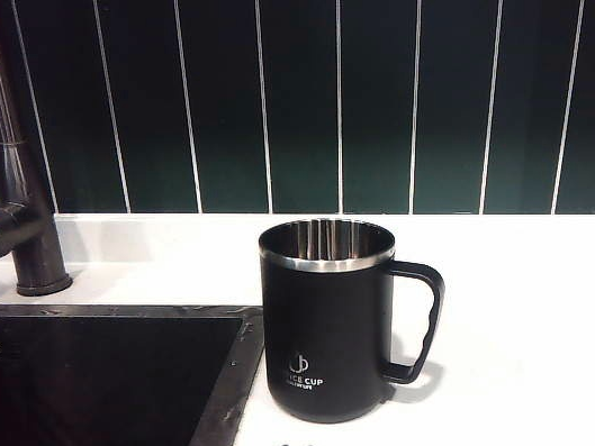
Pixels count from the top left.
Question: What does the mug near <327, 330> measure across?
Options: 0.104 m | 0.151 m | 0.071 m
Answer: 0.104 m

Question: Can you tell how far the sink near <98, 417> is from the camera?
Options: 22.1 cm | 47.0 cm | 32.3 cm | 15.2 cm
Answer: 47.0 cm

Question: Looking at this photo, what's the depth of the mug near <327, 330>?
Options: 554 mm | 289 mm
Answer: 289 mm

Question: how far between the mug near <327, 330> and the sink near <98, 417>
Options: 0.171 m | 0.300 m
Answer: 0.300 m

